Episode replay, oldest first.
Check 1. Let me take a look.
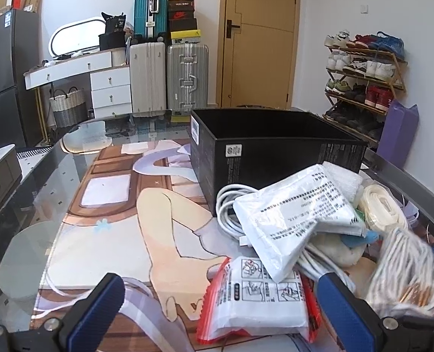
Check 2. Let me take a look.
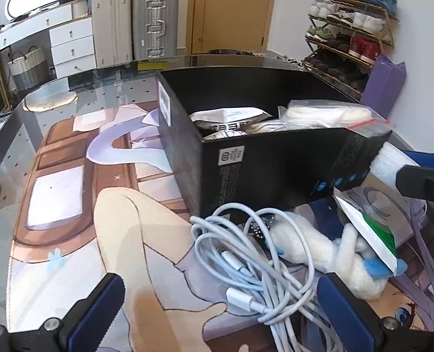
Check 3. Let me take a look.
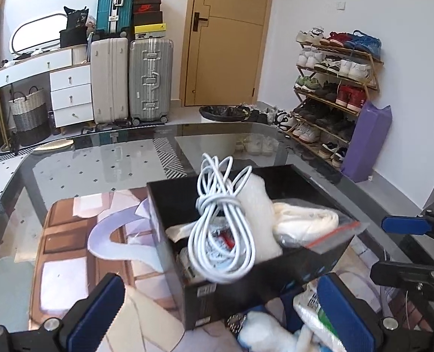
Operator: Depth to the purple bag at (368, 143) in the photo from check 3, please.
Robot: The camera is 124.2 centimetres from the purple bag at (368, 143) in the photo from check 3.
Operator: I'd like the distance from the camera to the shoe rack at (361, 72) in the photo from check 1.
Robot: 129.0 centimetres, roughly.
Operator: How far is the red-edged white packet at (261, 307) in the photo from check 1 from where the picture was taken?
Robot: Close to 10.4 centimetres.
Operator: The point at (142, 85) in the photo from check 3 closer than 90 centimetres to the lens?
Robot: no
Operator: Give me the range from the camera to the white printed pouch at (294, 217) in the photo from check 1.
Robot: About 13.6 centimetres.
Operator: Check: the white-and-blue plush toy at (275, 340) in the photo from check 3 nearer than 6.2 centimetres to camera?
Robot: no
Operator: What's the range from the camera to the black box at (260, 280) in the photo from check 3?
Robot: It's about 15.4 centimetres away.
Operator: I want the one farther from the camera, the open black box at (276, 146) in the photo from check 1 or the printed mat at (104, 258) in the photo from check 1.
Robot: Probably the open black box.
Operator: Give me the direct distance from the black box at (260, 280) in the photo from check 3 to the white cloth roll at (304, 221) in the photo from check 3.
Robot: Estimated: 6.7 centimetres.
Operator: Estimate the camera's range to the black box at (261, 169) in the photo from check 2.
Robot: Somewhere near 12.6 centimetres.
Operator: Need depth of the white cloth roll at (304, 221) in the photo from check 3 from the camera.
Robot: About 18.6 centimetres.
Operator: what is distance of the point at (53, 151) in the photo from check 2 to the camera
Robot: 21.0 centimetres.
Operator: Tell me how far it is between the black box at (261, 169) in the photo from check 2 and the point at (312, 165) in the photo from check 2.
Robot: Around 4.3 centimetres, point to point.
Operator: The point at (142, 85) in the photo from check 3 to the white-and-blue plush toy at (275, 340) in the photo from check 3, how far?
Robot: Close to 187.8 centimetres.
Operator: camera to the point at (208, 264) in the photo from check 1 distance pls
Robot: Close to 16.0 centimetres.
